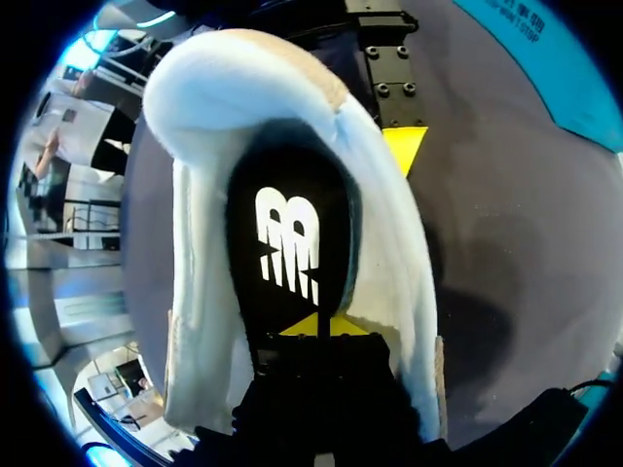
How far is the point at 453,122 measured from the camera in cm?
11.0

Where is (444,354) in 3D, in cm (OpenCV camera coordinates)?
(8.4, 8.2, 11.0)

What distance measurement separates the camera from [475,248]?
0.107m

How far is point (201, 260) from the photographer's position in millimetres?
69

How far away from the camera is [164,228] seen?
0.180 metres

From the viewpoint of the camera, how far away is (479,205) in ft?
0.349

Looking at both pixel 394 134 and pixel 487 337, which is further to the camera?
pixel 487 337

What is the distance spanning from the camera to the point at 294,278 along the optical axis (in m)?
0.108

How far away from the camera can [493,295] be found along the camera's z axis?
0.335 ft

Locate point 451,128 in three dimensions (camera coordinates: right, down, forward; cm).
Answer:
(9.0, -7.9, 11.0)

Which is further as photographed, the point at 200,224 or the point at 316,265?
the point at 316,265

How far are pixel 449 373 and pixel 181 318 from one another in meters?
0.169

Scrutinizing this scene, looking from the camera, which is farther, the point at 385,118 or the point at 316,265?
the point at 316,265

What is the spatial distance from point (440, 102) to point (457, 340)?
174 millimetres

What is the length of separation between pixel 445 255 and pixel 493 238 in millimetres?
39

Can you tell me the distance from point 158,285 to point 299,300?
0.683 ft

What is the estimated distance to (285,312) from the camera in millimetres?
110
